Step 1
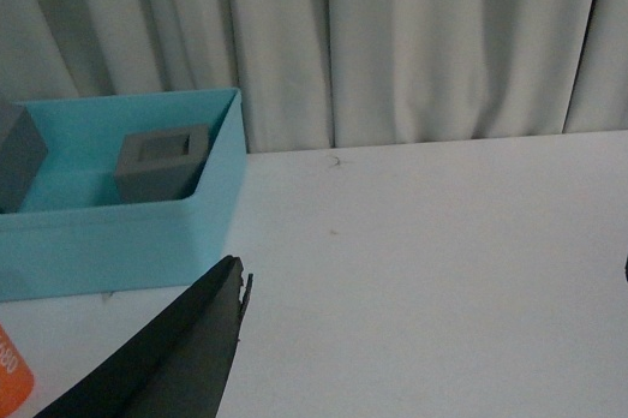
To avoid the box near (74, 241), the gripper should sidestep right.
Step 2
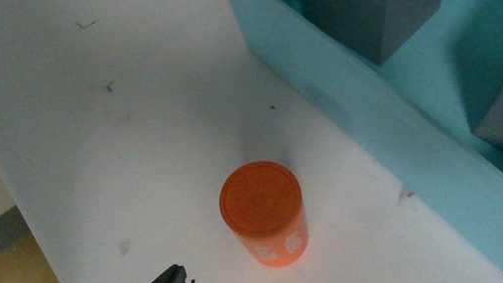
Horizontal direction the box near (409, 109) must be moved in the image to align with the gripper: left.
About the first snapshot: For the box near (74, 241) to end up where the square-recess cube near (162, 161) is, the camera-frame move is 1.6 in right, 2.6 in up and 3.1 in forward.
